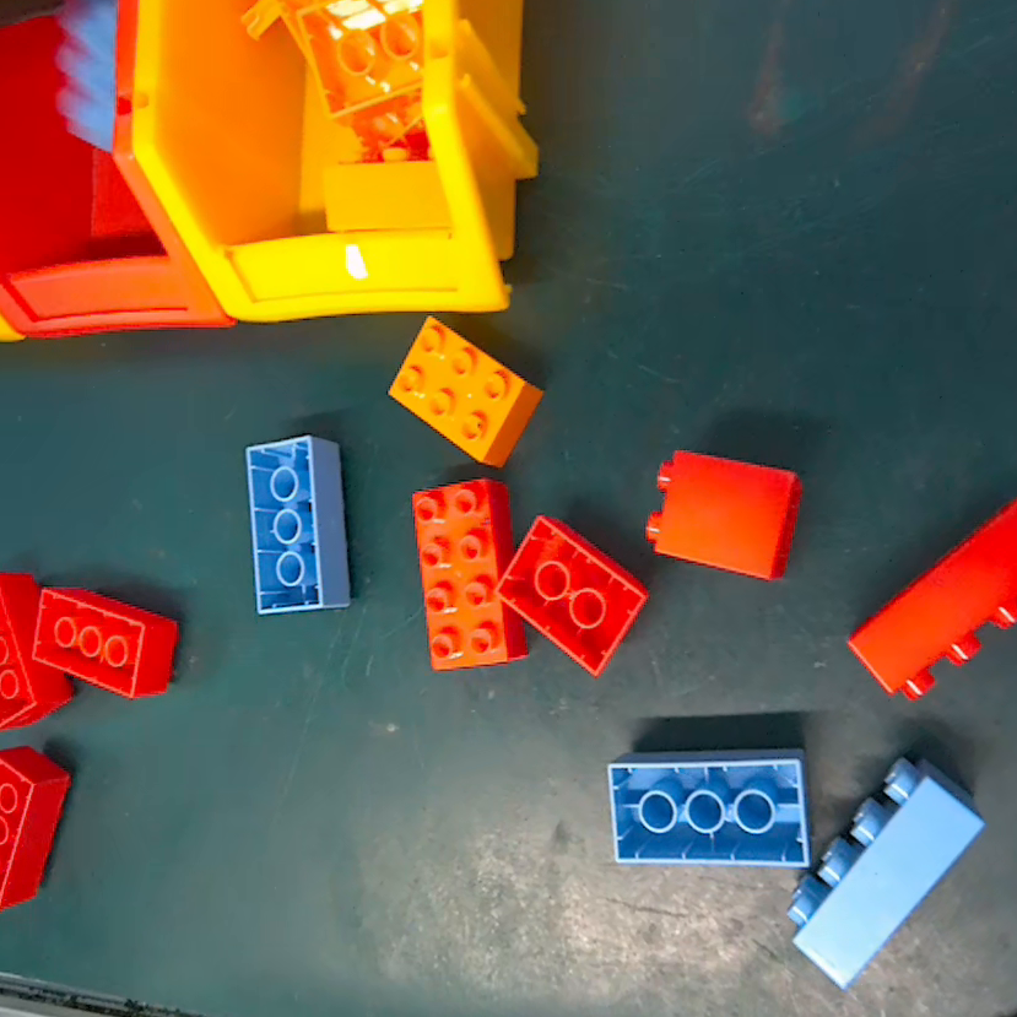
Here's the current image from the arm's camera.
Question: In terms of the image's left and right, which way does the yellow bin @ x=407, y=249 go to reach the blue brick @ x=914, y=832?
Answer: Right

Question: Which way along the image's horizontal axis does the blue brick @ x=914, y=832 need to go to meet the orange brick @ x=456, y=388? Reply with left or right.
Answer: Left

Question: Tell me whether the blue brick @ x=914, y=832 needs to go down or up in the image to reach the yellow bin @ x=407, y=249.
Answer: Up

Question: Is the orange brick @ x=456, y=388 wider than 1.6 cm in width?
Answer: Yes

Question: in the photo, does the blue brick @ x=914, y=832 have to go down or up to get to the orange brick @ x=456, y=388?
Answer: Up

